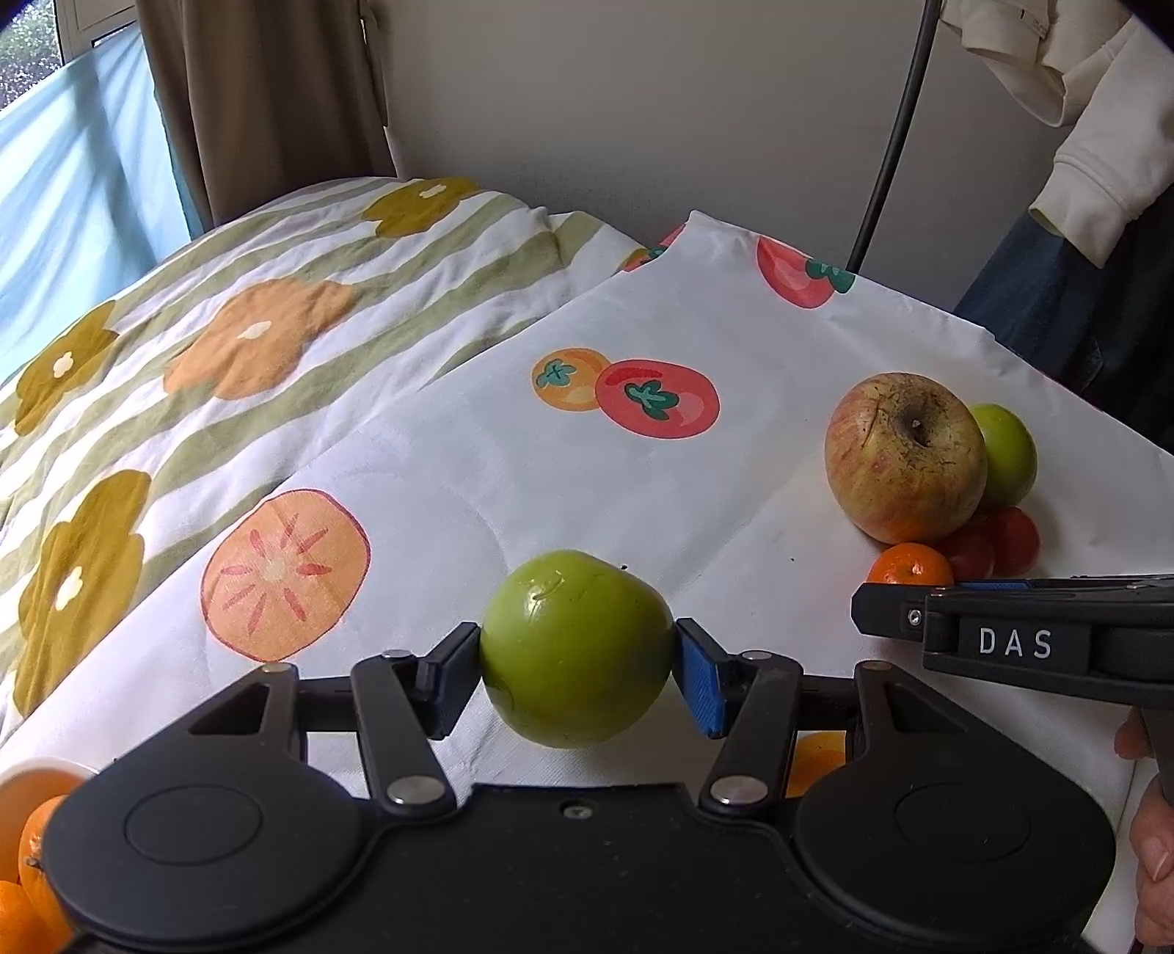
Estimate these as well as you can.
I want the one farther from the camera, the flowered quilt at (152,425) or the green apple at (577,637).

flowered quilt

will need to grip the green apple at (577,637), how wide is it
Answer in cm. Roughly is fine.

5

